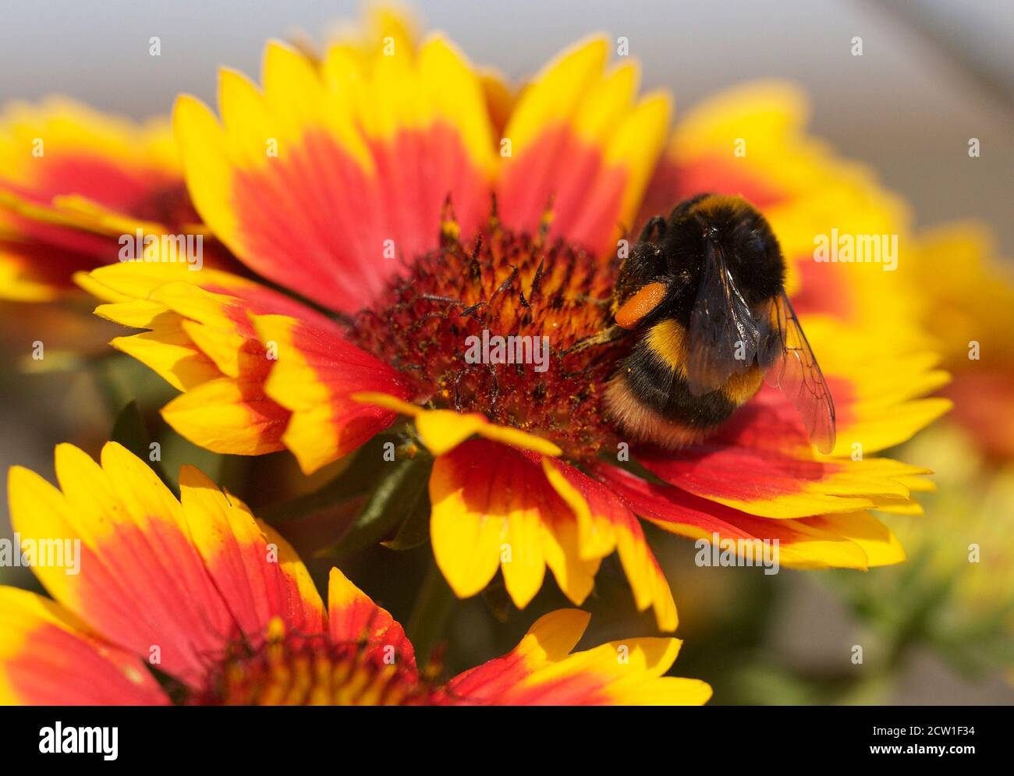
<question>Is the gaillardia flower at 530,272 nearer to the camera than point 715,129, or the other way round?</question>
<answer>the gaillardia flower at 530,272</answer>
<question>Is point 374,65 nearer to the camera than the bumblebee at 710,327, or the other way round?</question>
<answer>the bumblebee at 710,327</answer>
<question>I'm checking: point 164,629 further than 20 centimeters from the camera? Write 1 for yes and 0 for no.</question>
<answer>0</answer>
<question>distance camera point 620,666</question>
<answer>roughly 9.2 centimeters</answer>
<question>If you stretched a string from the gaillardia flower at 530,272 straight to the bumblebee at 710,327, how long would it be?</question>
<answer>roughly 1.7 centimeters</answer>
